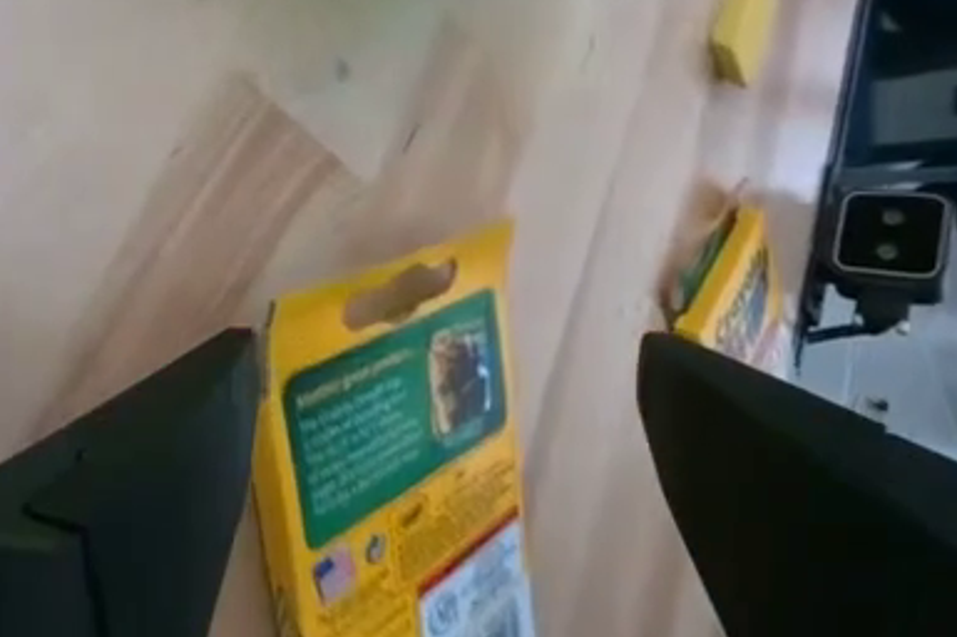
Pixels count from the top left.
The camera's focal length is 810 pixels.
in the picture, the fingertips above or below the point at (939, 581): above
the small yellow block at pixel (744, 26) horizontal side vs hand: right
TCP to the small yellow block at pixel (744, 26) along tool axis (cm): 22.0
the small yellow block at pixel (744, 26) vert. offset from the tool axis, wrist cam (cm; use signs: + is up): 2.1
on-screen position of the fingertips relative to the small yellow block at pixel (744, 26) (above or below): below
